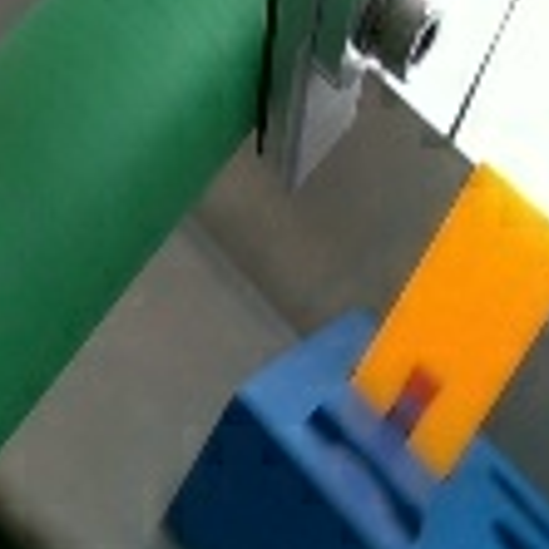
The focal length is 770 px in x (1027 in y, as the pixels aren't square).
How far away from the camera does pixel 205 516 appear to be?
0.28 metres

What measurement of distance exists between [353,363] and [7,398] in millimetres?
300

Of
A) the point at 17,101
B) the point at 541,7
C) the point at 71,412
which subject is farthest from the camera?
the point at 541,7

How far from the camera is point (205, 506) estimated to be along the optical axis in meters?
0.28

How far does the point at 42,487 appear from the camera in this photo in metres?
0.26

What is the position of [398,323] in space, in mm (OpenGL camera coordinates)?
(56, -17, -372)

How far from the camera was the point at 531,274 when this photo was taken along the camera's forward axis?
353mm

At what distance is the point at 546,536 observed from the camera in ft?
1.44

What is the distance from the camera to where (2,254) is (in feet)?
0.35

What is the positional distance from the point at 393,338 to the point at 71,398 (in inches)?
5.99

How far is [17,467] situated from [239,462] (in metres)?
0.08

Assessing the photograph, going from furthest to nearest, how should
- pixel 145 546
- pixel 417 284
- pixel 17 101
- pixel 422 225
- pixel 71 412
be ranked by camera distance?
pixel 422 225 → pixel 417 284 → pixel 71 412 → pixel 145 546 → pixel 17 101

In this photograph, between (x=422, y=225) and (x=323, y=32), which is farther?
(x=422, y=225)

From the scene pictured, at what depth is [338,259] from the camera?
0.56 m

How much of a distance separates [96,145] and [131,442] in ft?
0.70

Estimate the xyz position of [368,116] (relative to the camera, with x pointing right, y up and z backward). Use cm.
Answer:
(6.6, 8.6, -56.5)

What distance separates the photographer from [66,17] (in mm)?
116

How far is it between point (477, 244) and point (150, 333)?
16.1 centimetres

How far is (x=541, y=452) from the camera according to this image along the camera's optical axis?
52.1cm

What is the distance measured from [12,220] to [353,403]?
26.5cm

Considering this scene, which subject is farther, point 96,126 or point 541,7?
point 541,7

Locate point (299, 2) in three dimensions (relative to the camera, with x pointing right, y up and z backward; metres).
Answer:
(0.004, 0.030, -0.114)

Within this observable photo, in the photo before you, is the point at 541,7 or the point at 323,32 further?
the point at 541,7
